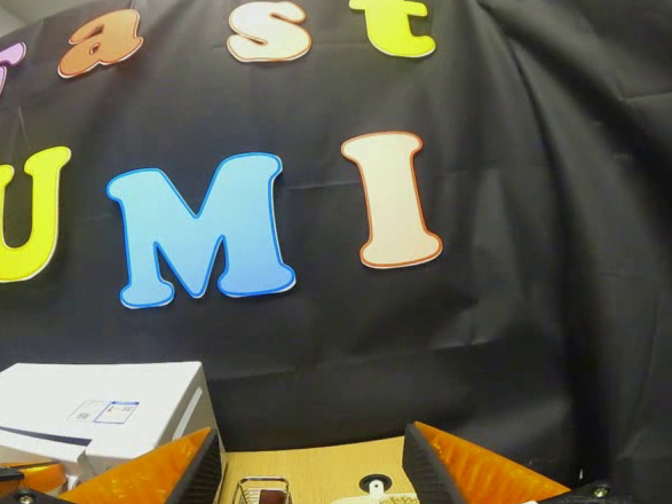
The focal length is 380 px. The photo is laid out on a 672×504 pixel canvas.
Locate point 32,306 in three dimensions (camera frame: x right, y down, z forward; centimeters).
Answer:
(-64.5, 11.8, 57.4)

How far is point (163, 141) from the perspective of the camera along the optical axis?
2.137 feet

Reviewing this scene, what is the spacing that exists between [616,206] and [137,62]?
3.469 ft

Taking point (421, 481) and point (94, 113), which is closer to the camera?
point (421, 481)

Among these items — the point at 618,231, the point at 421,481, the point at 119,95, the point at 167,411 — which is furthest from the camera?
the point at 119,95

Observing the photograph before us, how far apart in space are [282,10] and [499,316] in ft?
3.115

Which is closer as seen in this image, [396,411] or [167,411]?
[167,411]

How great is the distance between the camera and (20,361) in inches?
21.62

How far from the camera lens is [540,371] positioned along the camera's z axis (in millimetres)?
675

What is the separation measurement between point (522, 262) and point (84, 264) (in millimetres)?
911

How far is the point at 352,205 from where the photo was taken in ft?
2.336

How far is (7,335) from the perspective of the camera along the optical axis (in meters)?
0.545

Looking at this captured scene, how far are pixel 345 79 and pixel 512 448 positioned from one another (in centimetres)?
99.1

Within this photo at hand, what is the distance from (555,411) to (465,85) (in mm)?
866

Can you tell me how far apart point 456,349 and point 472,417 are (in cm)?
18.7

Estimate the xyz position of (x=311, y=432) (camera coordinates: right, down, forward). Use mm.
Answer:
(-42, 404, 643)

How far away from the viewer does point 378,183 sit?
2.356 ft

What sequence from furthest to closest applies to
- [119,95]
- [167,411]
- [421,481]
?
[119,95] > [167,411] > [421,481]

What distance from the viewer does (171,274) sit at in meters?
0.652

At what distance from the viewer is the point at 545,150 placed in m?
0.693

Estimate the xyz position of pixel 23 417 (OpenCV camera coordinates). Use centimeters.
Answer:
(-41.1, 24.0, 29.9)

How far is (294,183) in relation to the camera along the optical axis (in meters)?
0.697

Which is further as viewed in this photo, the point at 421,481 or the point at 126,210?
the point at 126,210
